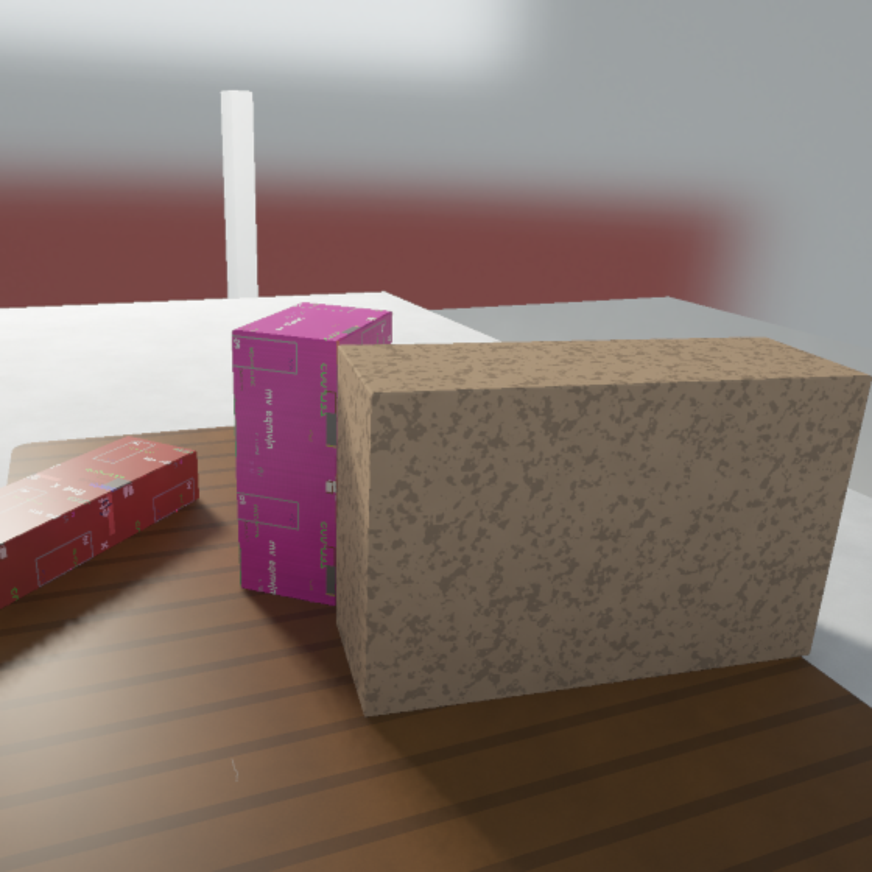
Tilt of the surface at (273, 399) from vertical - 0 degrees
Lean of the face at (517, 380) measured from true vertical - 89 degrees
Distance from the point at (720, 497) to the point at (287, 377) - 198mm
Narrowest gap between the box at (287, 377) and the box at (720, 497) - 15mm
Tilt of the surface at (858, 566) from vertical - 90 degrees
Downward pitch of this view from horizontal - 20 degrees
